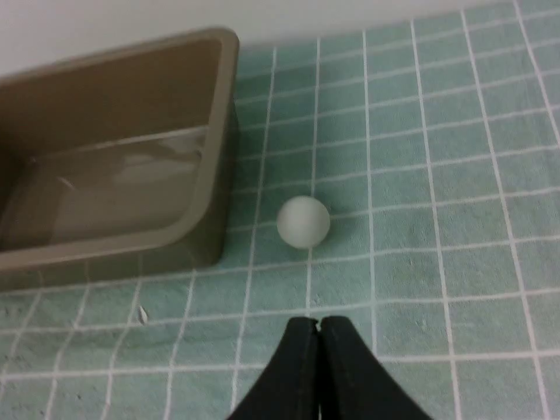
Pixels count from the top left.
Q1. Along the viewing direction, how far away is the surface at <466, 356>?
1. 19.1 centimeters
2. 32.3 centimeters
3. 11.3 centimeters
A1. 2

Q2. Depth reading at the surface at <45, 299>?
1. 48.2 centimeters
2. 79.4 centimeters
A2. 1

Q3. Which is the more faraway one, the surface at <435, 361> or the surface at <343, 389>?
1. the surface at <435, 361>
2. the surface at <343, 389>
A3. 1

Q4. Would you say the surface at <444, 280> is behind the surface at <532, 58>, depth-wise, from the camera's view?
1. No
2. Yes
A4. 1

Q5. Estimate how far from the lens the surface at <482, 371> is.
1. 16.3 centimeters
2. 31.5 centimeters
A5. 2

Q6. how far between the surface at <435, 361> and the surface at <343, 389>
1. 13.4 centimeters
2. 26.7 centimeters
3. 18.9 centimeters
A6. 2

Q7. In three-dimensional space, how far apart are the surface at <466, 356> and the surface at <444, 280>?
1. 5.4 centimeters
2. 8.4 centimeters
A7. 1

